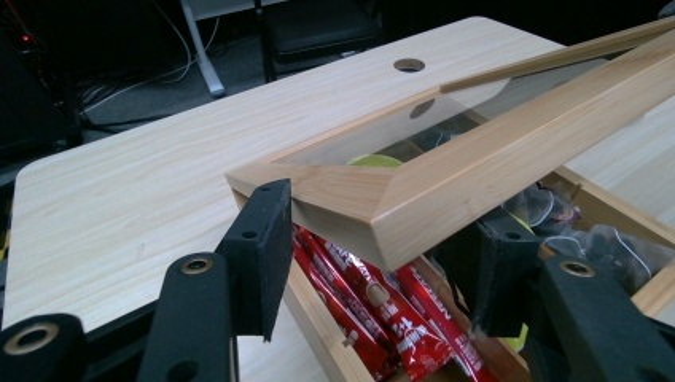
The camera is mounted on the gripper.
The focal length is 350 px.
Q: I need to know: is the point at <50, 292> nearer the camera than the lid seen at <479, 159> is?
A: no
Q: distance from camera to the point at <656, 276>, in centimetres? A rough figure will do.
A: Somewhere near 20 cm.
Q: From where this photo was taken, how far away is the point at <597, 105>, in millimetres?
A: Depth: 93 mm.
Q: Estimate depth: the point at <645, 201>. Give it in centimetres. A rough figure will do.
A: Around 34 cm.
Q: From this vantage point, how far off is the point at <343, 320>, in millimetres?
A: The camera is 202 mm from the point at <343, 320>.
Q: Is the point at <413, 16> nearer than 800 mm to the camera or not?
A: no
